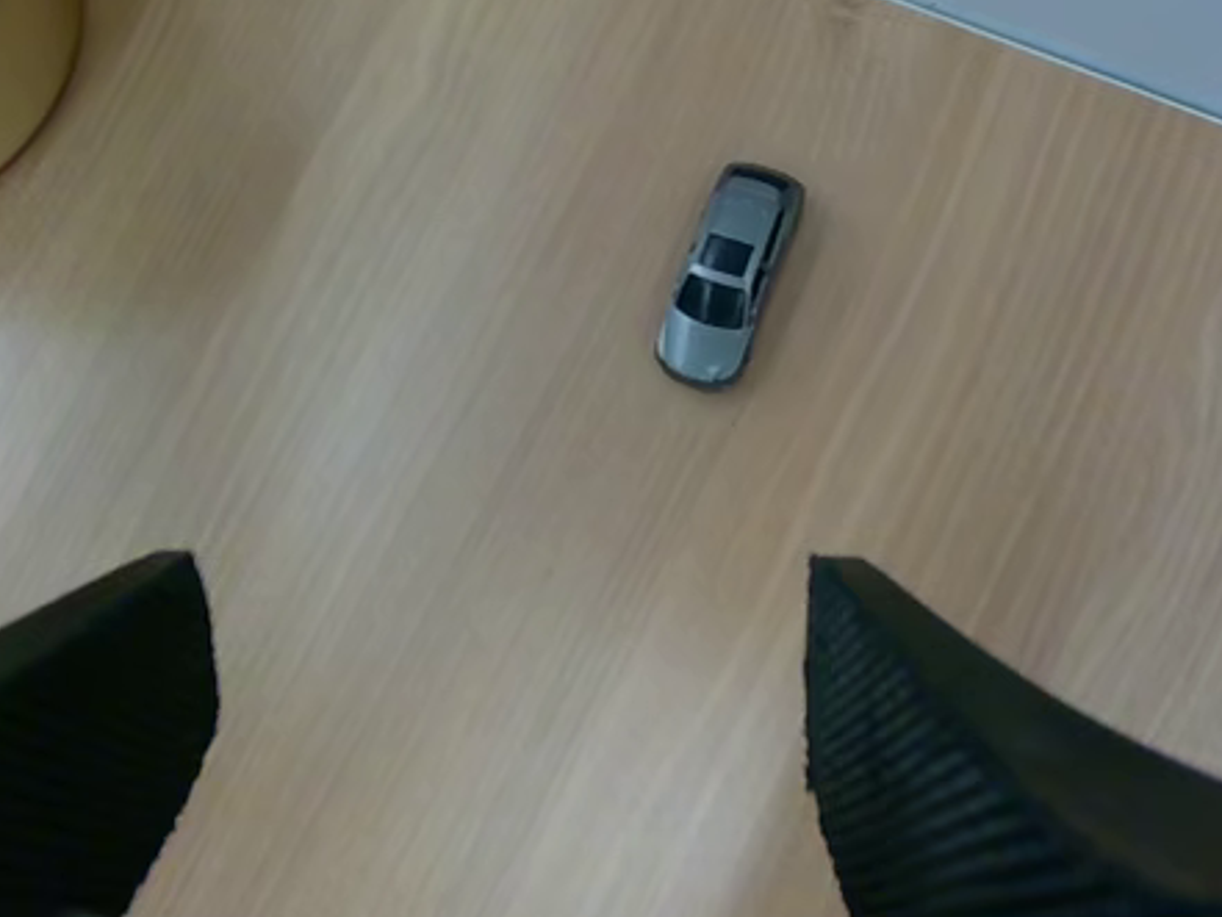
Q1. What would you say the width of the car located at <752, 209> is? (Unit: meters)
A1. That'd be about 0.025 m.

Q2. Quick one: depth of the car located at <752, 209>? (Unit: meters)
A2. The depth is 0.303 m.

Q3. Compute the real length of the car located at <752, 209>. (Unit: meters)
A3. About 0.066 m, I think.

